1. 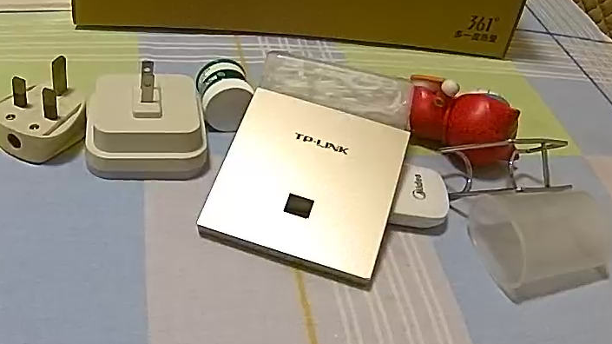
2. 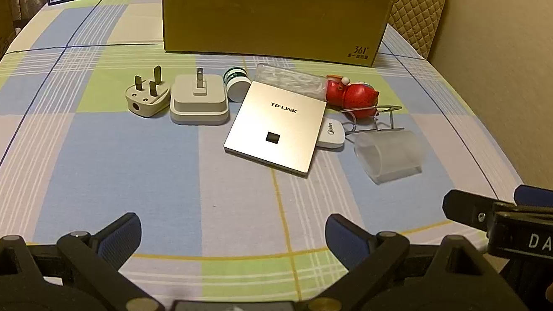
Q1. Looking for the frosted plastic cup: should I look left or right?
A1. right

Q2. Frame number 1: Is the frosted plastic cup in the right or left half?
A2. right

